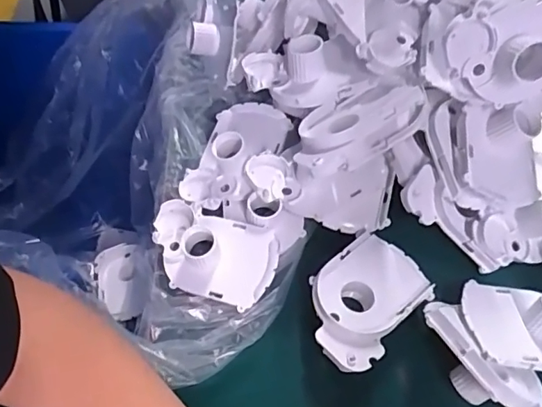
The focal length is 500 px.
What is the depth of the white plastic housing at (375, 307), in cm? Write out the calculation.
Edge pixels: (321, 348), (413, 260)
Actual size ~ 9.3 cm
Size in the image = sqrt((413 - 321)**2 + (348 - 260)**2) = 127 px
Depth = focal length * actual size / size in the image = 500 * 9.3 / 127 = 36.6 cm
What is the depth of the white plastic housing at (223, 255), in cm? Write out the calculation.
Edge pixels: (153, 236), (274, 277)
Actual size ~ 9.7 cm
Size in the image = sqrt((274 - 153)**2 + (277 - 236)**2) = 128 px
Depth = focal length * actual size / size in the image = 500 * 9.7 / 128 = 37.9 cm
